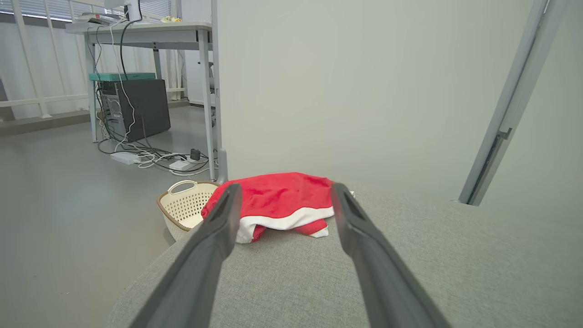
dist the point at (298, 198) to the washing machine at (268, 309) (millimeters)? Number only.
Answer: not found
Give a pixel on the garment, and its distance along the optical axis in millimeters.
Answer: (277, 195), 372 mm
